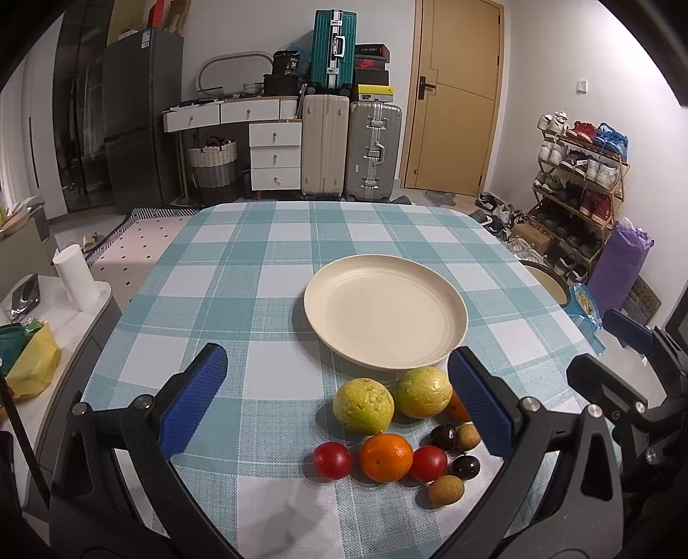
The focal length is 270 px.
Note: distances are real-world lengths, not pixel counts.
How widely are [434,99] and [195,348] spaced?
98.86 inches

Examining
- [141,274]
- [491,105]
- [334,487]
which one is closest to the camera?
[334,487]

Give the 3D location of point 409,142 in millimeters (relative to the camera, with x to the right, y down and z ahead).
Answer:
(651, -1137, 2129)

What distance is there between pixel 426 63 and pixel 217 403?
101.88 inches

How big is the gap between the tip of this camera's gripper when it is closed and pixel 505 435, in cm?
9.2

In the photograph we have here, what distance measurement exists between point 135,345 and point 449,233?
2.097ft

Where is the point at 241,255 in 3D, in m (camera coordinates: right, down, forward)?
(-0.165, -0.022, 0.436)

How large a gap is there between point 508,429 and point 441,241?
0.516 metres

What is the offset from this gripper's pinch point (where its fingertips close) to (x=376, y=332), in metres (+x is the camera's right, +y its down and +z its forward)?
(0.048, 0.044, 0.187)

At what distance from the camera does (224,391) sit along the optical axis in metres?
0.235

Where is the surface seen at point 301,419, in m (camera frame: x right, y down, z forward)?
(-0.034, 0.145, 0.222)

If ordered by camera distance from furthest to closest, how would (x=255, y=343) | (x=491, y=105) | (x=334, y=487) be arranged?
1. (x=491, y=105)
2. (x=255, y=343)
3. (x=334, y=487)

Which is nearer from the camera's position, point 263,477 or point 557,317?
point 263,477

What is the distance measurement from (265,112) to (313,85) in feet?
1.221

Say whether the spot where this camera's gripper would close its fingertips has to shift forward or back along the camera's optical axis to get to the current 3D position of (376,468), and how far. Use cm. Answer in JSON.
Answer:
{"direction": "forward", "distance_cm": 2.8}

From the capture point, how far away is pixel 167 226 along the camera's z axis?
5.045 ft

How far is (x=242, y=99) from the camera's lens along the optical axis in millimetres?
1420

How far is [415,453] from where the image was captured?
0.168 meters

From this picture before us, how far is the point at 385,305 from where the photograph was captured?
0.356 m

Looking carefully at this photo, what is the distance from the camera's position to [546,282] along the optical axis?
2.418ft

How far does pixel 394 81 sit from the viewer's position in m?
1.801

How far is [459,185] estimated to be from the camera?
7.880ft

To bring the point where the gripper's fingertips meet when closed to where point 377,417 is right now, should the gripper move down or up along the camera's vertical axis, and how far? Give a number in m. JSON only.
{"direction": "down", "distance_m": 0.082}

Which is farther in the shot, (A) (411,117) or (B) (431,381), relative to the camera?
(A) (411,117)

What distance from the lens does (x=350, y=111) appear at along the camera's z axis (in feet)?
4.968

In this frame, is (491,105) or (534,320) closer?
(534,320)

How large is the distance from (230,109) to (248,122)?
16.8 centimetres
